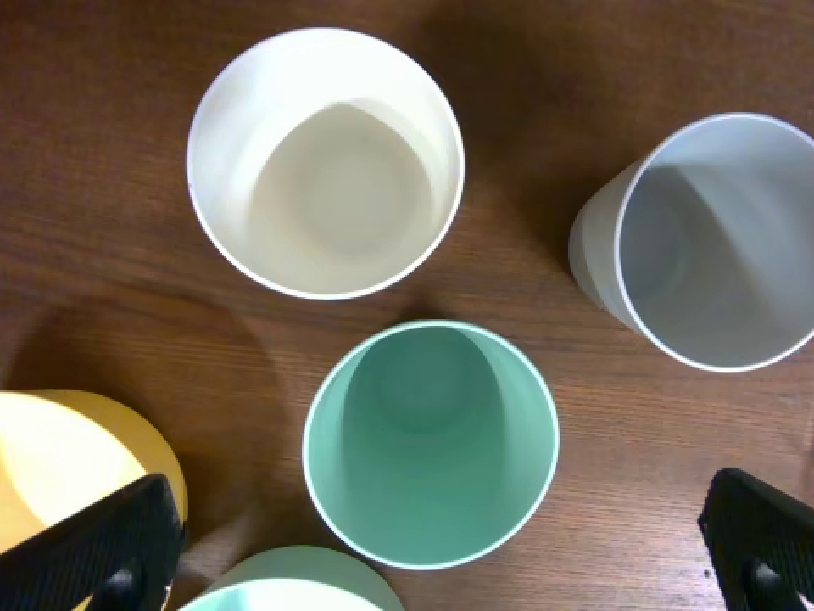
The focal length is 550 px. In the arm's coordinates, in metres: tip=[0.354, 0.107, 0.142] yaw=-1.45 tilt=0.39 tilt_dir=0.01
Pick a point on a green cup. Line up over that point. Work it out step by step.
Green cup: pixel (433, 423)
Spot straight below the gripper: (429, 359)
Error right in the picture ≈ 0.001 m
Error up in the picture ≈ -0.029 m
Picture right, in the arm's axes = (cos(yaw), sin(yaw)) = (cos(-1.45), sin(-1.45)) = (0.121, -0.993)
Picture up, in the arm's axes = (-sin(yaw), cos(yaw)) = (0.993, 0.121)
Move = error right × picture right + error up × picture up = 0.001 × (0.121, -0.993) + (-0.029) × (0.993, 0.121) = (-0.029, -0.005) m
Target = tip + move = (0.354, 0.107) + (-0.029, -0.005) = (0.325, 0.102) m
Distance to move = √((-0.029)² + (-0.005)²) = 0.029 m
Lined up before moving (within 0.02 m)? 0.029 ≥ 0.02, so no
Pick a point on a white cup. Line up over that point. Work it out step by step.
White cup: pixel (714, 231)
Spot straight below the gripper: (429, 359)
Error right in the picture ≈ 0.118 m
Error up in the picture ≈ 0.057 m
Picture right, in the arm's axes = (cos(yaw), sin(yaw)) = (cos(-1.45), sin(-1.45)) = (0.121, -0.993)
Picture up, in the arm's axes = (-sin(yaw), cos(yaw)) = (0.993, 0.121)
Move = error right × picture right + error up × picture up = 0.118 × (0.121, -0.993) + 0.057 × (0.993, 0.121) = (0.071, -0.110) m
Target = tip + move = (0.354, 0.107) + (0.071, -0.110) = (0.425, -0.003) m
Distance to move = √(0.071² + (-0.110)²) = 0.131 m
Lined up before moving (within 0.02 m)? 0.131 ≥ 0.02, so no
